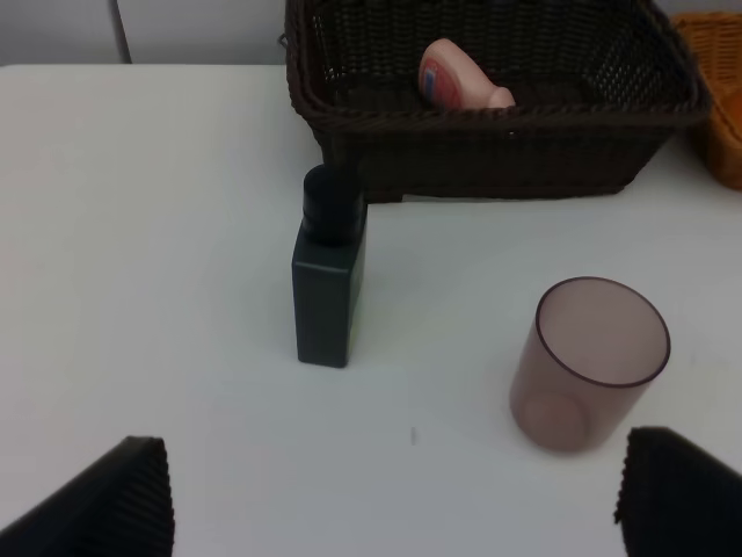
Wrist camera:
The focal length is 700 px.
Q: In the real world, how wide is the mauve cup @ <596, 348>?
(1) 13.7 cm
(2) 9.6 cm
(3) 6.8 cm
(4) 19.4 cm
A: (3)
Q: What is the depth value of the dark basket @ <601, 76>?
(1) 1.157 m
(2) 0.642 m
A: (2)
